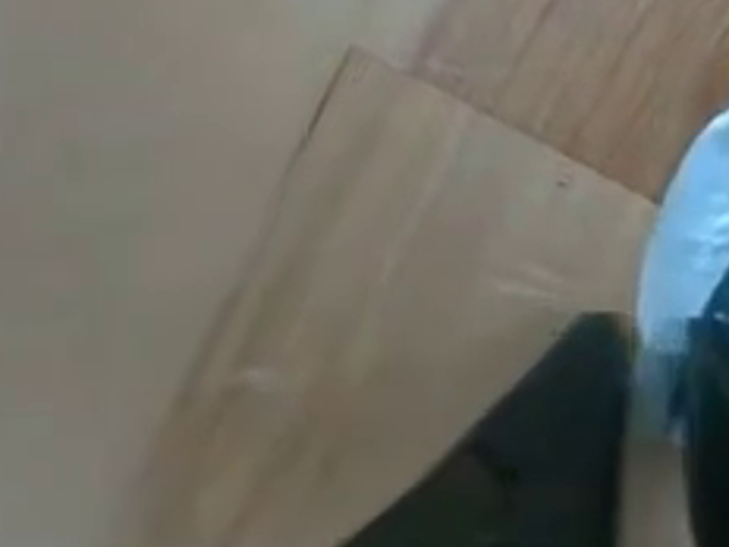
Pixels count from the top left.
Comparing the surface at (x=300, y=532) with the surface at (x=488, y=473), the nearer to the camera is the surface at (x=488, y=473).
The camera sees the surface at (x=586, y=149) at a depth of 8.9 centimeters.
The surface at (x=419, y=117) sits 8.7 centimeters from the camera.
The distance from the surface at (x=488, y=473) to the surface at (x=48, y=256) is 4.0 centimeters.
The range from the camera to the surface at (x=595, y=77) is 8.8 centimeters.
In this image, the depth of the surface at (x=89, y=284) is roughly 8.8 centimeters.
The direct distance between the surface at (x=419, y=117) and the surface at (x=586, y=149) works out to 1.5 centimeters.
